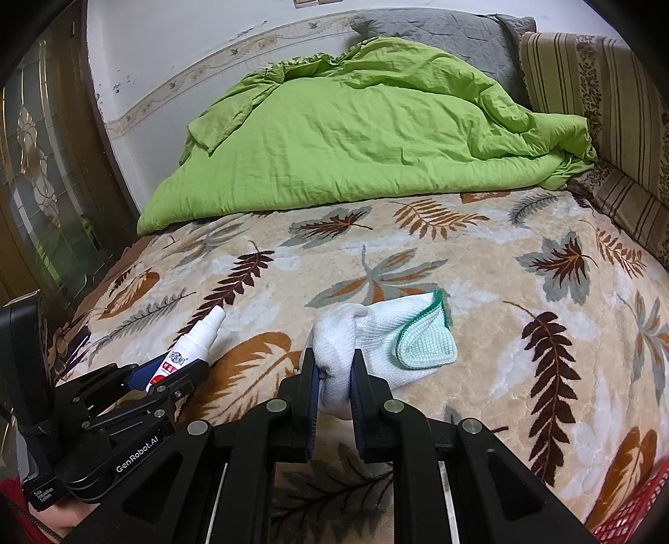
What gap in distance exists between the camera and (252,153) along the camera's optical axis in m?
0.517

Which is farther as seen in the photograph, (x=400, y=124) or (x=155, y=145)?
(x=155, y=145)

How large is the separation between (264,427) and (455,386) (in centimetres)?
15.9

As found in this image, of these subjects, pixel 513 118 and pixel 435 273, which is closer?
pixel 435 273

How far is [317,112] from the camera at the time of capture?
0.514 m

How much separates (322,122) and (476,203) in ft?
1.264

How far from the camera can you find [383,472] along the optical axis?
13.4 cm

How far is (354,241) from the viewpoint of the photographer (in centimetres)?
36.1

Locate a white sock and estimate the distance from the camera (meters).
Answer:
(376, 347), 0.138 meters

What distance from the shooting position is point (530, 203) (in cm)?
36.4

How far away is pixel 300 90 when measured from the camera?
532mm

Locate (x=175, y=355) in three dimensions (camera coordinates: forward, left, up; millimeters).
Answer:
(167, 118, -51)

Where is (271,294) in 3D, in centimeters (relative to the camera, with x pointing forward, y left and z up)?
(31.4, 7.3, -0.7)

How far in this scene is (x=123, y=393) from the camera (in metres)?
0.145

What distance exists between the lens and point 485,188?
0.418m

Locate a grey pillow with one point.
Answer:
(438, 34)

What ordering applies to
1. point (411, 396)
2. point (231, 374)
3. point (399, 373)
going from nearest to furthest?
point (399, 373) → point (411, 396) → point (231, 374)

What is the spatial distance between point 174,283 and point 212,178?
0.976 feet

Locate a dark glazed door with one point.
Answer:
(38, 167)

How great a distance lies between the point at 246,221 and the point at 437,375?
1.553 ft
